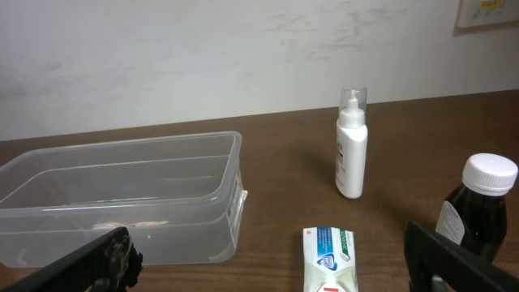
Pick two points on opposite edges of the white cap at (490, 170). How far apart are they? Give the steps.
True size ≈ 3.2 cm
Edge pixels: (483, 194), (496, 155)
Apparent size = sqrt((496 - 483)^2 + (194 - 155)^2) = 41 px
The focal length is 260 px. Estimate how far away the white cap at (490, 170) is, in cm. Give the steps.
Depth = focal length * true size / apparent size = 260 * 3.2 / 41 = 20.3 cm
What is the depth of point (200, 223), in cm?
25.3
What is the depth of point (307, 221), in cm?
32.2
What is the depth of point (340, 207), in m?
0.33
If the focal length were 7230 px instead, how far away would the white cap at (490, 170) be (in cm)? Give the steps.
Depth = focal length * true size / apparent size = 7230 * 3.2 / 41 = 564.3 cm
